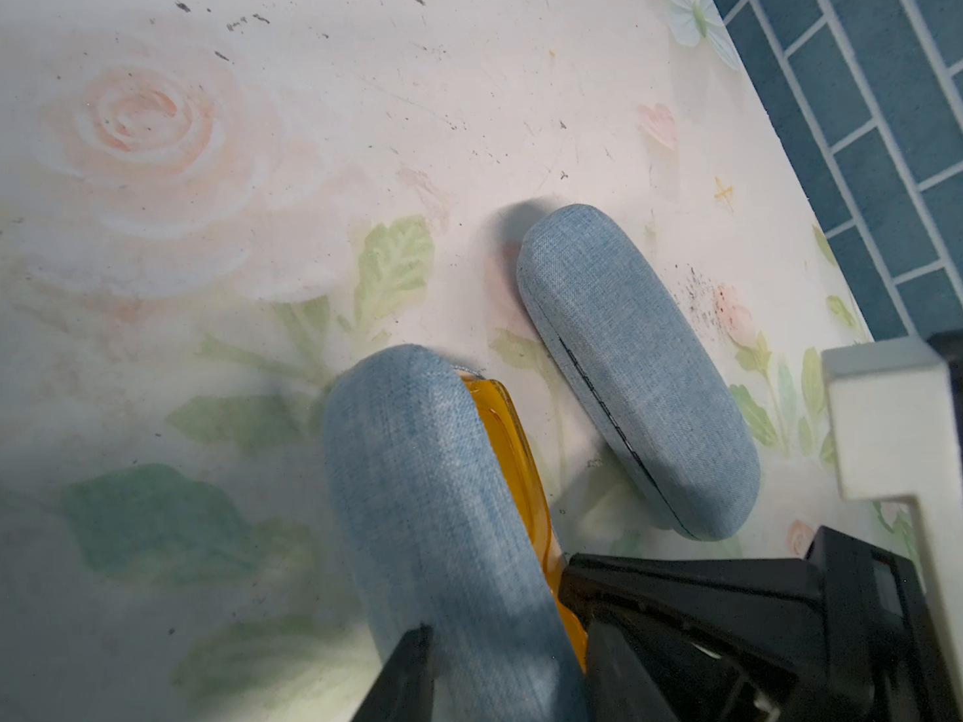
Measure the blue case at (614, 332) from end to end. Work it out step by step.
Actual span ~ 15.3 cm
Edges: (543, 219), (738, 528)
Apparent span = sqrt((738 - 543)**2 + (528 - 219)**2) = 365 px
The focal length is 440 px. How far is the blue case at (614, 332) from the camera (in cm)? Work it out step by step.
Depth = focal length * actual span / apparent span = 440 * 15.3 / 365 = 18.4 cm
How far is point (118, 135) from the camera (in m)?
0.14
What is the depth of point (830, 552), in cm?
14.5
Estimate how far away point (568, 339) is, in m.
0.18
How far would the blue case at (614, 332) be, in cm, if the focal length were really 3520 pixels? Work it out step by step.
Depth = focal length * actual span / apparent span = 3520 * 15.3 / 365 = 147.6 cm
